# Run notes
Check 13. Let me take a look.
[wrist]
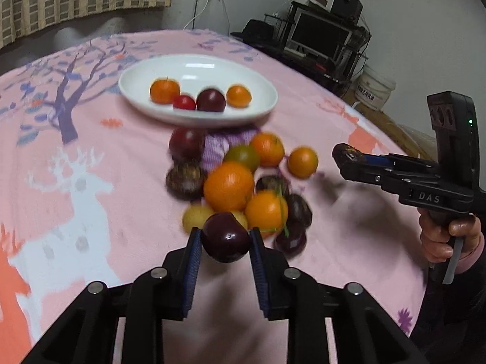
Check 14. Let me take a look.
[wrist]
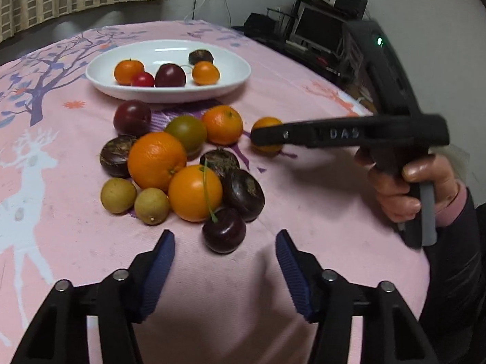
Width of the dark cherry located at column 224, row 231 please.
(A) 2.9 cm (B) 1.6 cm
A
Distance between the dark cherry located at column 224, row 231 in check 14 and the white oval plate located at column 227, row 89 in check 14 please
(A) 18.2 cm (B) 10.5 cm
A
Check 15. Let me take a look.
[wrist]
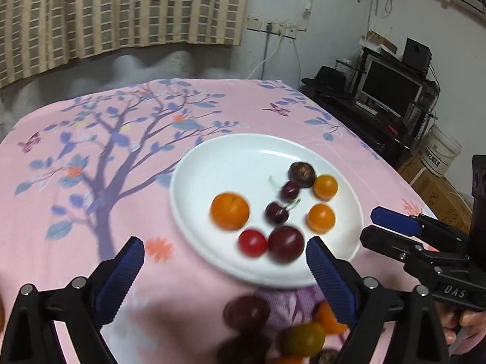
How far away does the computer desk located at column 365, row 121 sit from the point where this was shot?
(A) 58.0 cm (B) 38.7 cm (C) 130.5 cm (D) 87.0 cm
D
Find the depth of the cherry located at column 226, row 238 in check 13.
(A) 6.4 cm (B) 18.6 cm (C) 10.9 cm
C
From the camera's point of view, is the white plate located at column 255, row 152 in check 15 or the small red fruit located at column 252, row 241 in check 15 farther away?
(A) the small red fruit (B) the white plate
B
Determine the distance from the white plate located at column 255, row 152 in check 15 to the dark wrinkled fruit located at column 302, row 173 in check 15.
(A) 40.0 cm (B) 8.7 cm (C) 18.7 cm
B
